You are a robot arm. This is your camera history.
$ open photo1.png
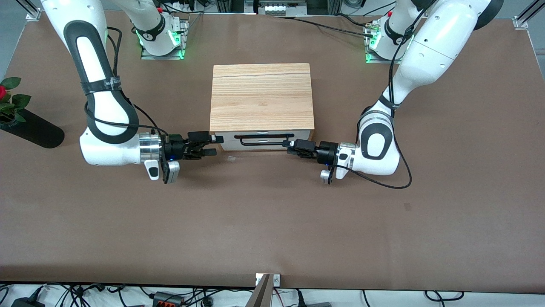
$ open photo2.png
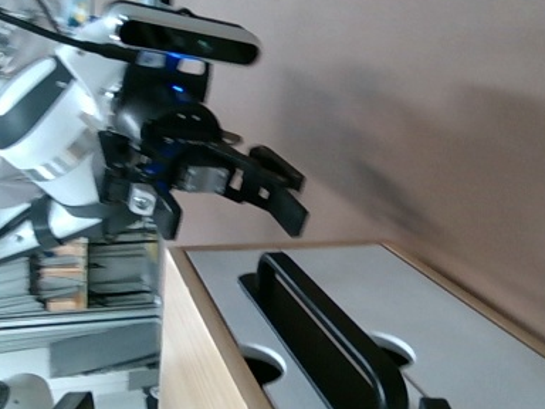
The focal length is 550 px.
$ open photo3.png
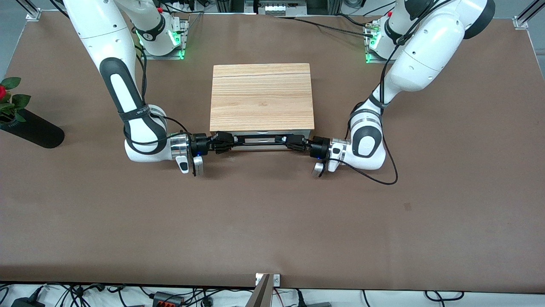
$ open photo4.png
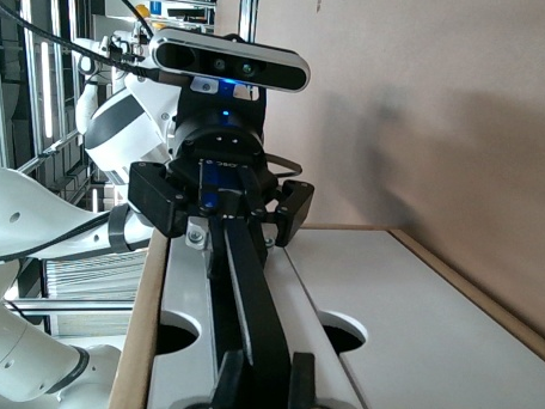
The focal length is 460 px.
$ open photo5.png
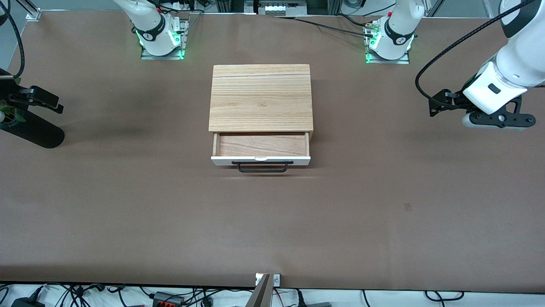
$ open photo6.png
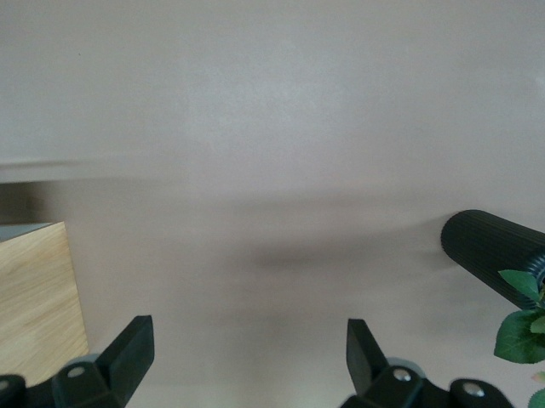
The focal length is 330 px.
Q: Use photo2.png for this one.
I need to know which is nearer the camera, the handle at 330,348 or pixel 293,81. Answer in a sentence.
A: It's the handle at 330,348.
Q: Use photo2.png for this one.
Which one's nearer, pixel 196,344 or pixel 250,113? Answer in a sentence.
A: It's pixel 196,344.
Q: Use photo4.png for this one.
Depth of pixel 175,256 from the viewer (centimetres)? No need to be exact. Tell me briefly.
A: Roughly 29 cm from the viewpoint.
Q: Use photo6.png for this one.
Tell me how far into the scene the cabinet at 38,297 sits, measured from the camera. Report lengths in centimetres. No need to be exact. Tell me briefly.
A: Maybe 50 cm.
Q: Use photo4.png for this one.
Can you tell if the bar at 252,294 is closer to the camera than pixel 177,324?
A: Yes.
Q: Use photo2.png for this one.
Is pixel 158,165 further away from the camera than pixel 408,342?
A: Yes.
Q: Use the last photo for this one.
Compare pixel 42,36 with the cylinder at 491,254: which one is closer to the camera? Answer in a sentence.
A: The cylinder at 491,254 is nearer.
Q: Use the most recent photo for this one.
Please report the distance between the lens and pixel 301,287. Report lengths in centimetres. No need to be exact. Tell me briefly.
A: Close to 57 cm.
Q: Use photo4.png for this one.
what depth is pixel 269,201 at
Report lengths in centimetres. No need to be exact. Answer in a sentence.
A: The depth is 33 cm.
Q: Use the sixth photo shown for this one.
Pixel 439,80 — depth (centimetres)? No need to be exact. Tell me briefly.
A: About 50 cm.
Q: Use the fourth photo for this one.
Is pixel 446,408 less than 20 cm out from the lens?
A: Yes.
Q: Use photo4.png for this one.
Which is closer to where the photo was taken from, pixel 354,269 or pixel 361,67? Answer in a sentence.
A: Pretty sure it's pixel 354,269.
